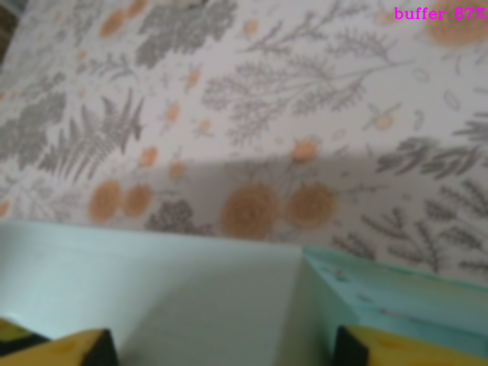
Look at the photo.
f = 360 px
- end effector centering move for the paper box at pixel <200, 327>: Left 1cm, then up 1cm
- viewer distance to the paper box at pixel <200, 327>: 9cm
